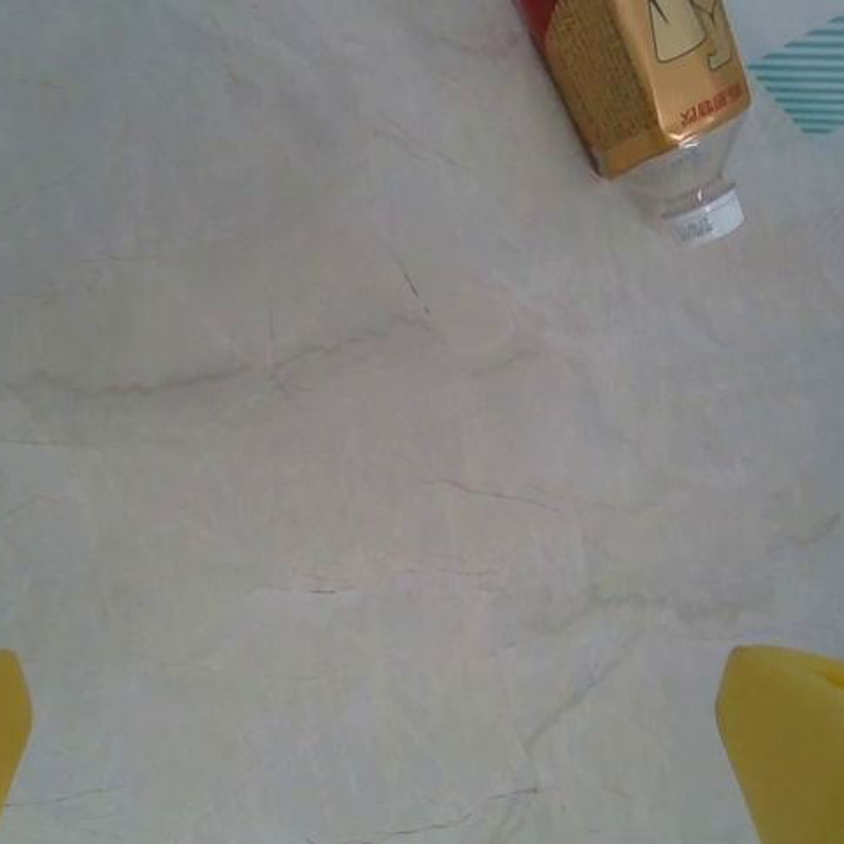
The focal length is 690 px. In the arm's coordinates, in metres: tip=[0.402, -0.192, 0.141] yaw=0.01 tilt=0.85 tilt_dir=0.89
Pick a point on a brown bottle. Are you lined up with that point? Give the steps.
Brown bottle: pixel (632, 80)
Going straight down, the gripper lands at: (113, 611)
Gap right in the picture ~ 0.177 m
Gap up in the picture ~ 0.201 m
Picture right, in the arm's axes = (cos(yaw), sin(yaw)) = (cos(0.01), sin(0.01)) = (1.000, 0.010)
Picture up, in the arm's axes = (-sin(yaw), cos(yaw)) = (-0.010, 1.000)
Move = gap right * picture right + gap up * picture up = 0.177 * (1.000, 0.010) + 0.201 * (-0.010, 1.000) = (0.175, 0.203) m
Target = tip + move = (0.402, -0.192) + (0.175, 0.203) = (0.577, 0.011) m
Distance to move = sqrt(0.175**2 + 0.203**2) = 0.268 m
Lined up (within 0.02 m)? 0.268 >= 0.02, so no
